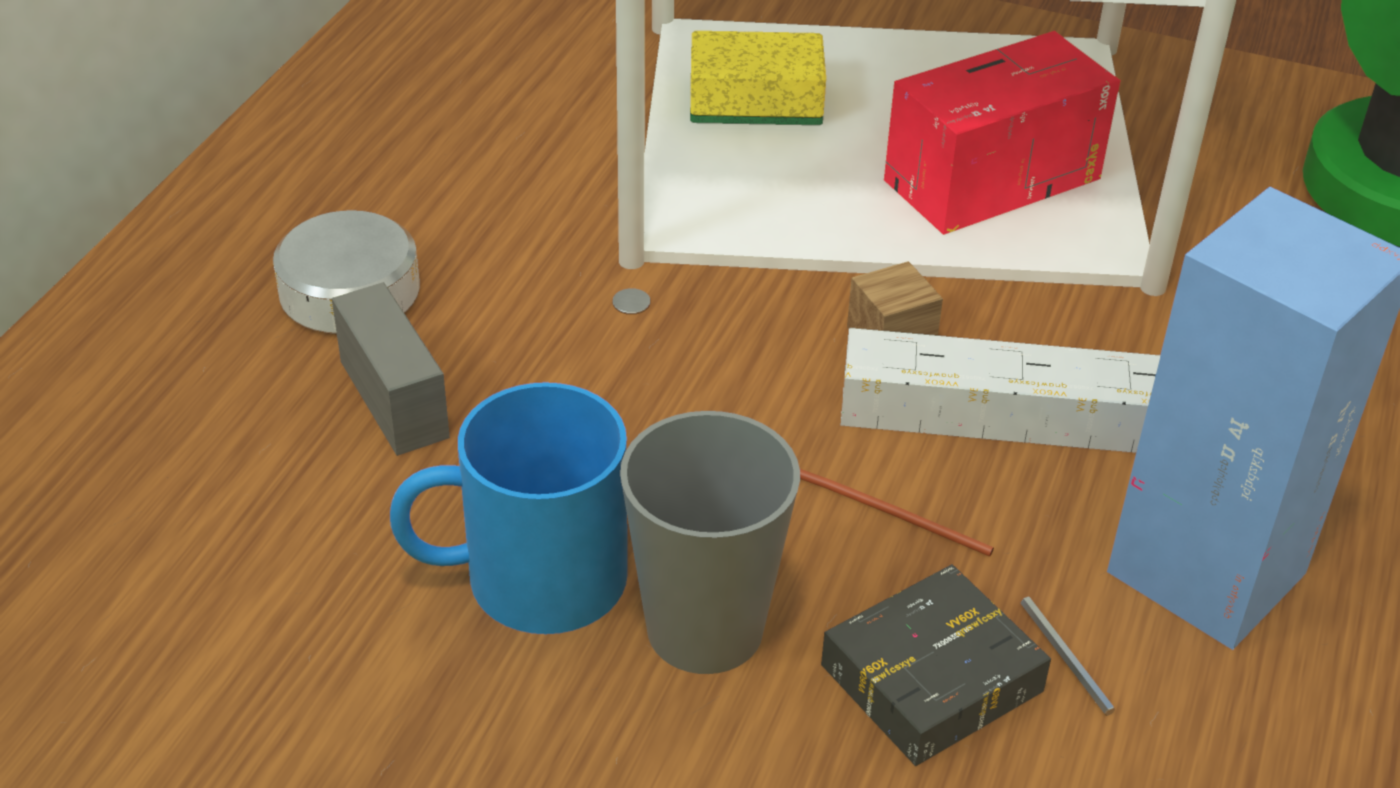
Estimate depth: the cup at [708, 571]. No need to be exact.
863 mm.
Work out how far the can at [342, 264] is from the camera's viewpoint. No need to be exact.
1108 mm.
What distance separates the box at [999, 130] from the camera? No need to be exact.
1149 mm.
